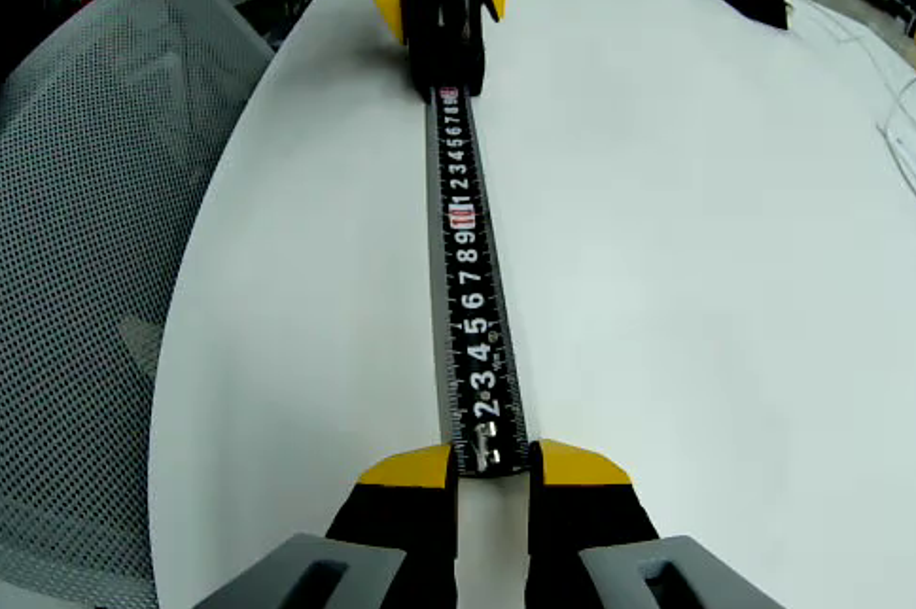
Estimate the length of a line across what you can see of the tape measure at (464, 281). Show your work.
Actual span ≈ 2.6 cm
Opposite edges: (434, 287), (500, 276)
Span in the image = sqrt((500 - 434)^2 + (287 - 276)^2) = 67 px
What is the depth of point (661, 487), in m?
0.114
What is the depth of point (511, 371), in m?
0.134
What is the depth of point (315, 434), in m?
0.127
